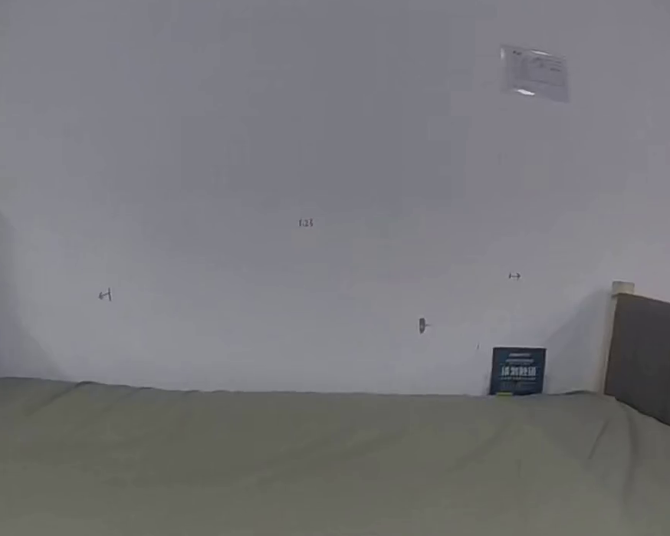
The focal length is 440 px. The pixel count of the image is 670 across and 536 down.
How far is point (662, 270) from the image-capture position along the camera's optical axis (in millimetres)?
1186

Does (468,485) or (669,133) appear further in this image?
(669,133)

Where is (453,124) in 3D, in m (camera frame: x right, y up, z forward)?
(0.334, 0.427, 1.209)

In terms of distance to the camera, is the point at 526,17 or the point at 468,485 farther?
the point at 526,17

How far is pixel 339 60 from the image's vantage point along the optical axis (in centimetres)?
122.1

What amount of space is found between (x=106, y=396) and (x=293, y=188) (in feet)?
2.56

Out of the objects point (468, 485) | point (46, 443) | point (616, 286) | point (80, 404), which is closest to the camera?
point (468, 485)

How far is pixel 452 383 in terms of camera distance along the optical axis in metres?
1.23

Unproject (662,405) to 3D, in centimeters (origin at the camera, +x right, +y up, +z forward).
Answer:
(78.5, -28.7, 80.4)

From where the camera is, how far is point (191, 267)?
126.0cm

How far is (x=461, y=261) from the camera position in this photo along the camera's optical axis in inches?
48.08

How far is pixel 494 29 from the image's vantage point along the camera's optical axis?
1187 mm

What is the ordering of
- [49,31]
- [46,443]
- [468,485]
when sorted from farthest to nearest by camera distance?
[49,31] > [46,443] > [468,485]

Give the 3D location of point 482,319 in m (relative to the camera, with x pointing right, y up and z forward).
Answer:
(0.433, -0.141, 1.223)

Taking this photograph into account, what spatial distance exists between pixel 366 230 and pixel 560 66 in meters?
0.82

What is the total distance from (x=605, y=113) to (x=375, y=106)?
2.407ft

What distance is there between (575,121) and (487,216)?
43.6cm

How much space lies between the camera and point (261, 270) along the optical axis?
1.25 metres

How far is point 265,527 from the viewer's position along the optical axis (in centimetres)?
52.7

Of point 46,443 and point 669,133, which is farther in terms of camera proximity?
point 669,133

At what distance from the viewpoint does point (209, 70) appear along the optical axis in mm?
1246

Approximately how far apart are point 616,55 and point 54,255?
77.34 inches

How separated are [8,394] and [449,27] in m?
1.70
